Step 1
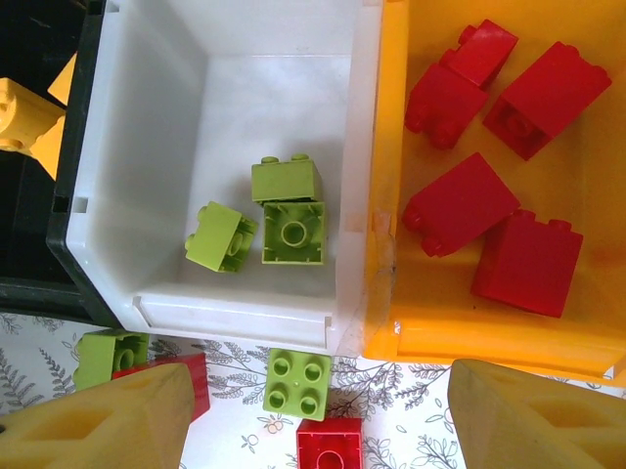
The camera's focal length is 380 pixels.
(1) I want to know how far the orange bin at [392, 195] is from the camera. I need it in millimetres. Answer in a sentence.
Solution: The camera is 135 millimetres from the orange bin at [392, 195].
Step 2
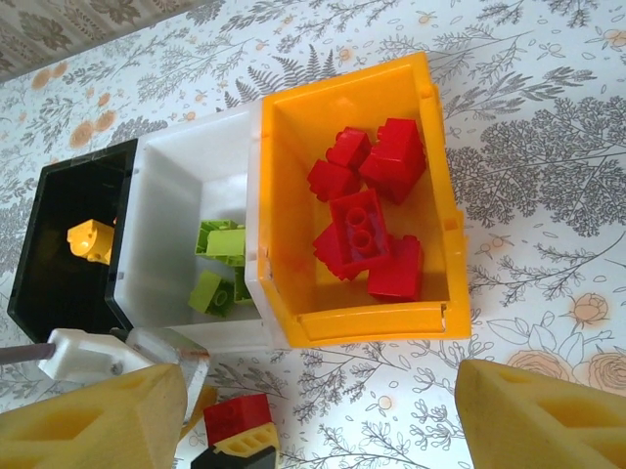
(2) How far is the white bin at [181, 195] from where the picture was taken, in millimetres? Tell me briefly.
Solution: Maybe 351 millimetres.
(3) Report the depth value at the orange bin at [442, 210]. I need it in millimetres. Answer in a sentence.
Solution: The depth is 210 millimetres.
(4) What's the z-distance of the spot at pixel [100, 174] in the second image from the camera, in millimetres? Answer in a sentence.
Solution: It's roughly 365 millimetres from the lens.
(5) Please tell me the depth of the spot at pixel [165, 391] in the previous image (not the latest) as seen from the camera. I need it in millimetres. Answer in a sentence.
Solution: It's roughly 80 millimetres from the lens.
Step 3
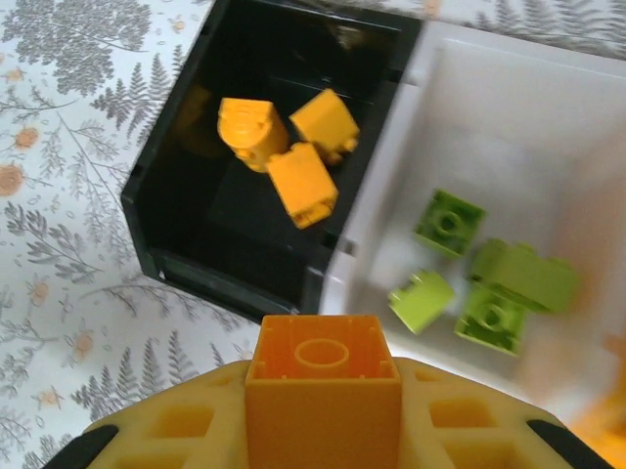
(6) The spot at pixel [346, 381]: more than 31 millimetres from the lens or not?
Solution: Yes
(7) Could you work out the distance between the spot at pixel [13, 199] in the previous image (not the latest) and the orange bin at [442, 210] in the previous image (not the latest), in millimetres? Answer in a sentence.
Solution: The distance is about 561 millimetres.
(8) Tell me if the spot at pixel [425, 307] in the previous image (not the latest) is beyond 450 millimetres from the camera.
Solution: No
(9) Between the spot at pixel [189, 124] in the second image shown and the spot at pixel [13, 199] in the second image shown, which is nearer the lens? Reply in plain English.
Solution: Going with the spot at pixel [189, 124] in the second image shown.
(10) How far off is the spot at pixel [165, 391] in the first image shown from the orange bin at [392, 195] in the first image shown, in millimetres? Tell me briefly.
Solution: Estimated: 93 millimetres.
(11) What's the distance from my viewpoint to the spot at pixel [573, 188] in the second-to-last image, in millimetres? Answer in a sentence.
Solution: I'd say 261 millimetres.
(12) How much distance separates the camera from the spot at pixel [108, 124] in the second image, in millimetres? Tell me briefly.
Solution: Estimated at 481 millimetres.
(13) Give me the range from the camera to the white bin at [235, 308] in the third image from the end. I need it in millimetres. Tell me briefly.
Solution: Roughly 177 millimetres.
